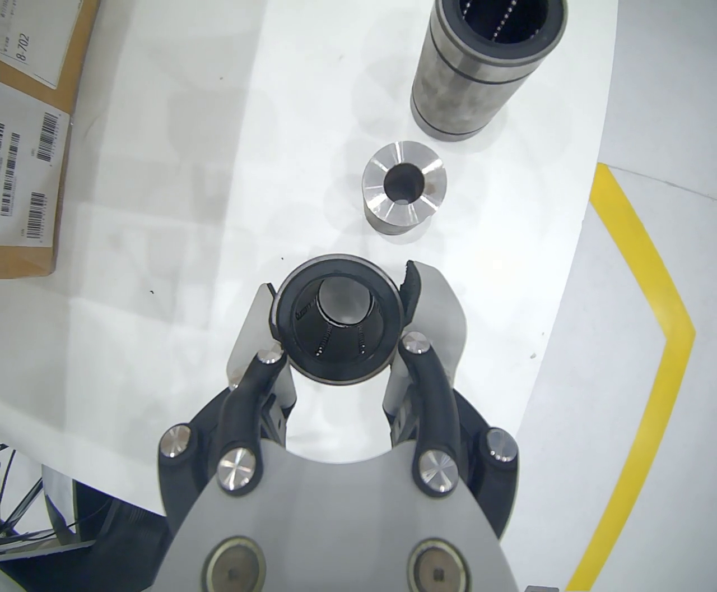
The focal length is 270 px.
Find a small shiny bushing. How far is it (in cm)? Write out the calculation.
Location: (403, 188)
Edges: (399, 141), (409, 229)
Span in pixels = √((409 - 399)² + (229 - 141)²) = 89 px
Physical span ≈ 3.9 cm
Depth = focal length · physical span / span in pixels = 270 · 3.9 / 89 = 11.8 cm
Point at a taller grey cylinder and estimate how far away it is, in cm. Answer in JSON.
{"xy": [477, 78], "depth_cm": 10.3}
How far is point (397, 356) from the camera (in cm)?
8.8
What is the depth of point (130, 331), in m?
0.196
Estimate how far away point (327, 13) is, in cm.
16.0
